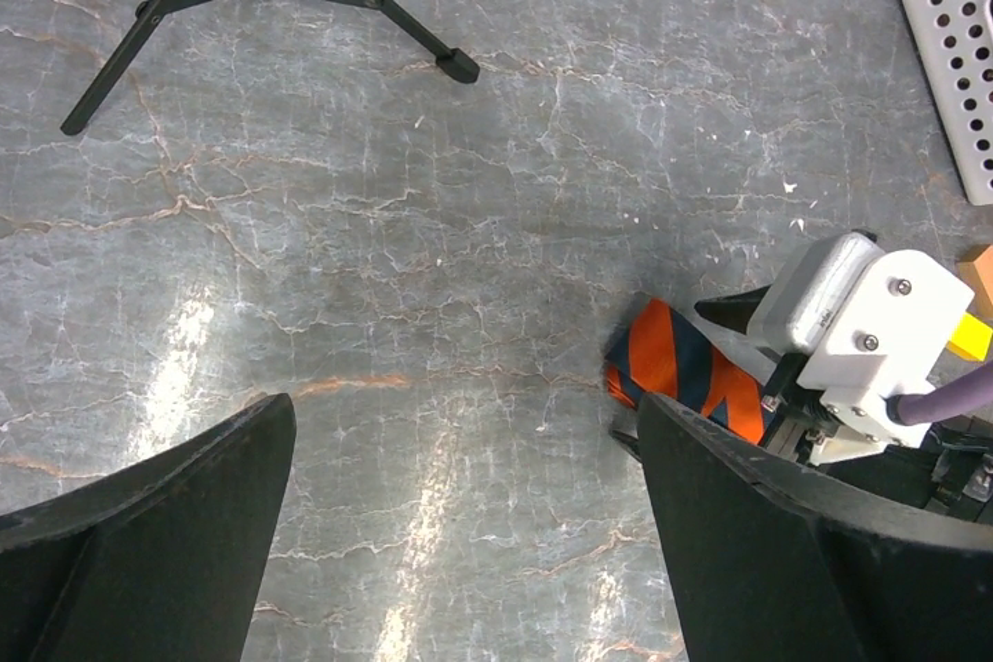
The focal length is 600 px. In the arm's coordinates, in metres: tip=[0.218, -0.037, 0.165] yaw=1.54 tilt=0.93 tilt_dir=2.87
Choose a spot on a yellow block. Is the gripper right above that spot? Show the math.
Yellow block: at (968, 344)
Where the gripper would land: (372, 373)
Offset right in the image: about 0.420 m
Offset up in the image: about 0.012 m
Image right, in the arm's axes = (cos(yaw), sin(yaw)) = (cos(1.54), sin(1.54)) = (0.031, 1.000)
Image up, in the arm's axes = (-sin(yaw), cos(yaw)) = (-1.000, 0.031)
Move = offset right * image right + offset up * image up = 0.420 * (0.031, 1.000) + 0.012 * (-1.000, 0.031) = (0.001, 0.420) m
Goal = tip + move = (0.218, -0.037) + (0.001, 0.420) = (0.219, 0.383) m
Distance to move = sqrt(0.001^2 + 0.420^2) = 0.420 m
Lined up (within 0.02 m)? 0.420 >= 0.02, so no
